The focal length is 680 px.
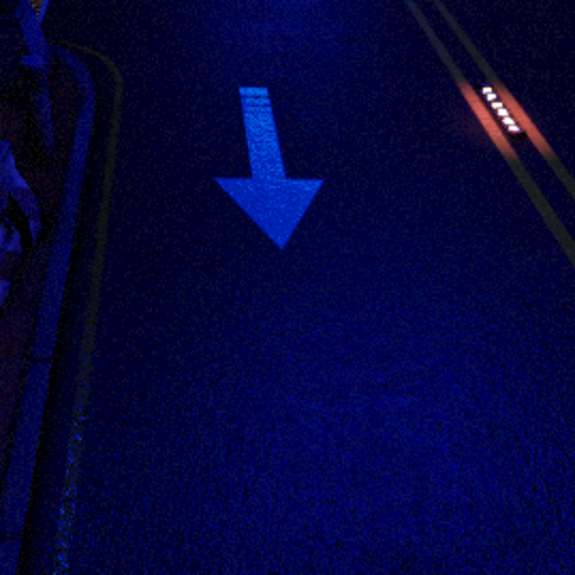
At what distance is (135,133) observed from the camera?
23.9ft

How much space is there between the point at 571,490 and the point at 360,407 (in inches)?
58.6

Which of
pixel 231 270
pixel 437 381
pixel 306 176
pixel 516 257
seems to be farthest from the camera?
pixel 306 176

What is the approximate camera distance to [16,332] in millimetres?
5007

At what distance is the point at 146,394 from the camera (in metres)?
5.03

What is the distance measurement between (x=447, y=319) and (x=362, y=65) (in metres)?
4.50

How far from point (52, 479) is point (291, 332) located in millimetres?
2092

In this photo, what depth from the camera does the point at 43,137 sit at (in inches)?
244

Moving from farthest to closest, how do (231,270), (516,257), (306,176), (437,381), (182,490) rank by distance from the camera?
(306,176) → (516,257) → (231,270) → (437,381) → (182,490)

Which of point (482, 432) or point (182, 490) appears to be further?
point (482, 432)

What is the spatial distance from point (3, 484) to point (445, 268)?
405 cm

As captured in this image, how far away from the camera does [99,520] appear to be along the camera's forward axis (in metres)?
4.36

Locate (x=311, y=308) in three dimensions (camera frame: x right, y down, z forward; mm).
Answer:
(179, 145, 5805)

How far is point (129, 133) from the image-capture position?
23.9 ft

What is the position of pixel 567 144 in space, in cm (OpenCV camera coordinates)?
(327, -173, 813)

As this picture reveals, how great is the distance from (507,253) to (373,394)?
7.40 ft

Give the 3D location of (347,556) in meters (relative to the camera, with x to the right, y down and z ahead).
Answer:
(0.34, 1.60, 4.43)

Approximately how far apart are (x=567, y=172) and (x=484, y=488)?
168 inches

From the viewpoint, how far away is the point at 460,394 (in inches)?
212

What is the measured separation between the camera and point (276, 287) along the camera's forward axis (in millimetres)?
5926

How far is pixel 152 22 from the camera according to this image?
9238mm

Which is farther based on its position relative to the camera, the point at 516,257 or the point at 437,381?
the point at 516,257

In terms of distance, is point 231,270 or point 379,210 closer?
point 231,270
